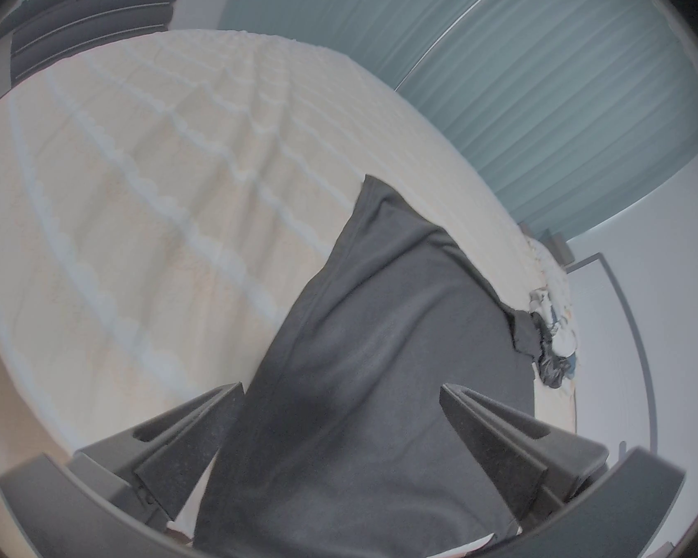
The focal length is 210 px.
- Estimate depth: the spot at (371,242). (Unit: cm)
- About 21.6 cm
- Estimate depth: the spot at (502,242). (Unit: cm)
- About 62.5 cm
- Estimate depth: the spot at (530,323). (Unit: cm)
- About 40.8 cm
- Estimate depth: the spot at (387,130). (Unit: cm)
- About 43.7 cm
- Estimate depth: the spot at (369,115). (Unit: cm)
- About 42.2 cm
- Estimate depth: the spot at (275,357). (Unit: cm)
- About 12.4 cm
